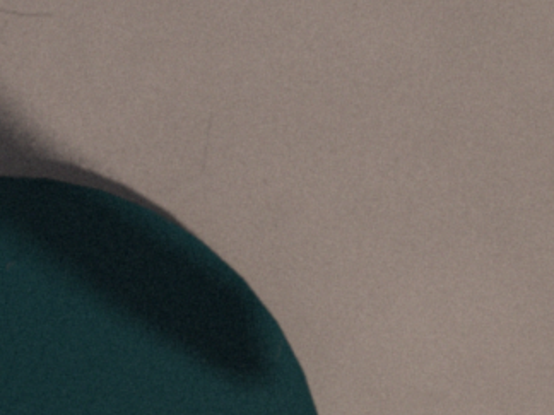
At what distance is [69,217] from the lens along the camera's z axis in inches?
4.97

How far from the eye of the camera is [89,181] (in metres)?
0.131

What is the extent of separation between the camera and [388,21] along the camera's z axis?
139 mm

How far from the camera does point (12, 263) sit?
0.410 feet

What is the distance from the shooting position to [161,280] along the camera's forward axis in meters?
0.128
